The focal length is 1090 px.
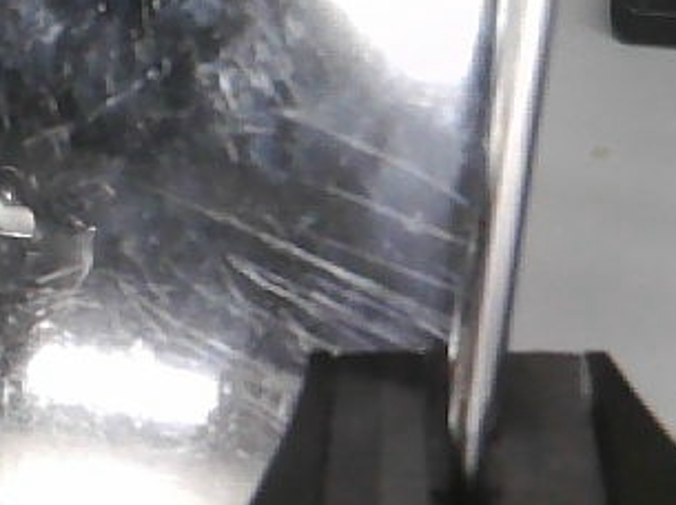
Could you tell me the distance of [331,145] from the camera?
178mm

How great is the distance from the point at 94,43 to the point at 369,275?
0.220 ft

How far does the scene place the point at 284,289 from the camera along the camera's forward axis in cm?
18.5

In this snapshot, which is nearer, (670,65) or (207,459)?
(207,459)

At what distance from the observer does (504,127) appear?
0.157 m

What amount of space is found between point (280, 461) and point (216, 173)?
3.46 inches

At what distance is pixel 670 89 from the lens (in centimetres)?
183.8

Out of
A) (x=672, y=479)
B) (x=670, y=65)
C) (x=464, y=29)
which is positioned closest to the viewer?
(x=672, y=479)

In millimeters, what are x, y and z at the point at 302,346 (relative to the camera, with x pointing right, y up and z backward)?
(-6, -16, -187)

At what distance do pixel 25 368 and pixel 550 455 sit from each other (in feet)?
0.408

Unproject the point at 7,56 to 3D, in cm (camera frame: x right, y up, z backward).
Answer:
(-5.7, 3.4, -19.5)

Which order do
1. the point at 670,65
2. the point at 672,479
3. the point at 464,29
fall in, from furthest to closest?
the point at 670,65 → the point at 464,29 → the point at 672,479

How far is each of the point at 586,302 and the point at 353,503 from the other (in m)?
1.465

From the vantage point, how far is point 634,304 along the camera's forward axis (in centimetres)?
147.2

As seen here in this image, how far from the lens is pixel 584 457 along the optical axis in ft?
0.344

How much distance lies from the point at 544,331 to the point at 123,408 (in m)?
1.409

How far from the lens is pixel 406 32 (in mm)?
171

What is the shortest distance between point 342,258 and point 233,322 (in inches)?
0.93

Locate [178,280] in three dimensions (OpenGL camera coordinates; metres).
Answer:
(-0.027, -0.004, -0.189)

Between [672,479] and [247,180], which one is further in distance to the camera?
[247,180]

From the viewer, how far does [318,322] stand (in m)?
0.181

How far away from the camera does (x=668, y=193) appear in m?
1.637

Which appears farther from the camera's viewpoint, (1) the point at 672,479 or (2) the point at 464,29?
(2) the point at 464,29
